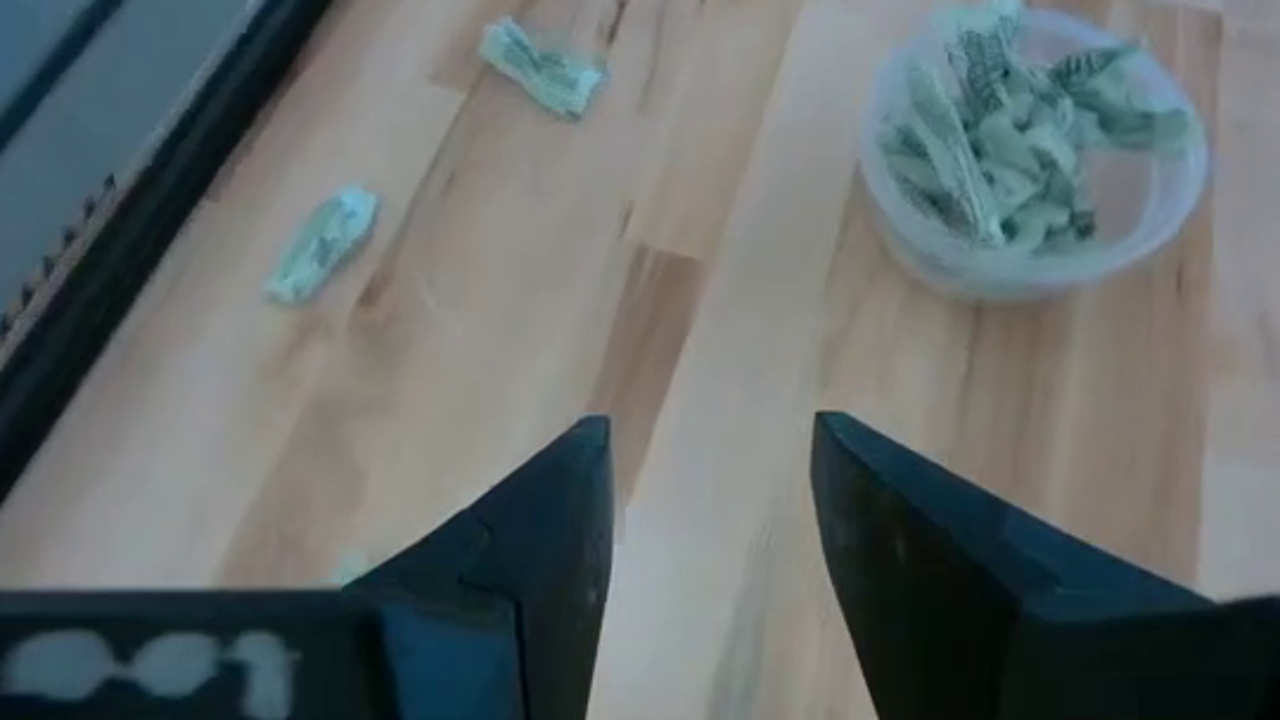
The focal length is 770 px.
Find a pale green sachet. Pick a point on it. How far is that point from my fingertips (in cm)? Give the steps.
Where the fingertips would meet: at (721, 450), depth ≈ 11.0 cm
Pale green sachet: at (330, 235), depth ≈ 31.0 cm
Ahead = object depth - fingertip depth = 31.0 - 11.0 = 20.0 cm
Right of the fingertips ≈ -13.9 cm
Down from the fingertips ≈ -5.2 cm
Distance = √(ahead² + right² + down²) = √(20.0² + (-13.9)² + (-5.2)²) = 24.9 cm
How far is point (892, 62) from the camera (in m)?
0.265
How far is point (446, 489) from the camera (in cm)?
26.9
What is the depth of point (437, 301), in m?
0.302
